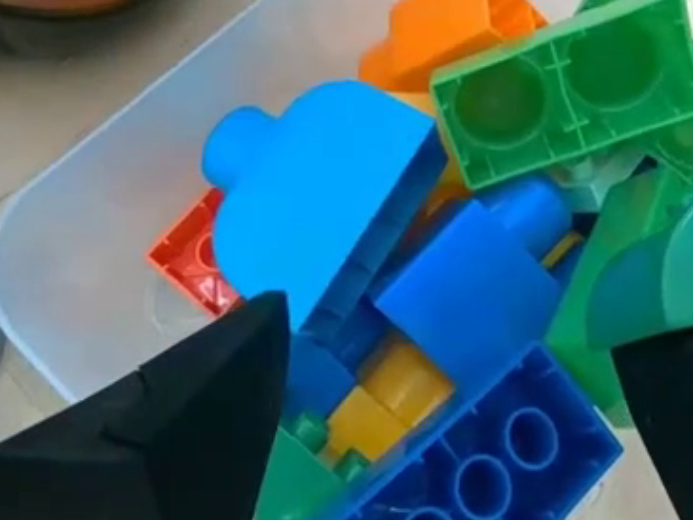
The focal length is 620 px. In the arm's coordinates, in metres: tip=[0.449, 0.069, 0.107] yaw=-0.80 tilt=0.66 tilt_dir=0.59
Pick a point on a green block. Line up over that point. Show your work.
Green block: at (597, 82)
Going straight down, the gripper lands at: (409, 329)
Error right in the image ≈ 0.043 m
Error up in the image ≈ 0.057 m
Image right, in the arm's axes = (cos(yaw), sin(yaw)) = (cos(-0.80), sin(-0.80)) = (0.697, -0.717)
Image up, in the arm's axes = (-sin(yaw), cos(yaw)) = (0.717, 0.697)
Move = error right × image right + error up × image up = 0.043 × (0.697, -0.717) + 0.057 × (0.717, 0.697) = (0.071, 0.009) m
New position = tip + move = (0.449, 0.069) + (0.071, 0.009) = (0.520, 0.078) m
Distance to move = √(0.071² + 0.009²) = 0.072 m
Lined up to begin with (within 0.02 m)? 0.072 ≥ 0.02, so no
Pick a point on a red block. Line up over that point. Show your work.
Red block: at (183, 251)
Going straight down, the gripper lands at: (409, 329)
Error right in the image ≈ -0.063 m
Error up in the image ≈ 0.028 m
Image right, in the arm's axes = (cos(yaw), sin(yaw)) = (cos(-0.80), sin(-0.80)) = (0.697, -0.717)
Image up, in the arm's axes = (-sin(yaw), cos(yaw)) = (0.717, 0.697)
Move = error right × image right + error up × image up = -0.063 × (0.697, -0.717) + 0.028 × (0.717, 0.697) = (-0.024, 0.065) m
New position = tip + move = (0.449, 0.069) + (-0.024, 0.065) = (0.425, 0.134) m
Distance to move = √((-0.024)² + 0.065²) = 0.069 m
Lined up to begin with (within 0.02 m)? 0.069 ≥ 0.02, so no
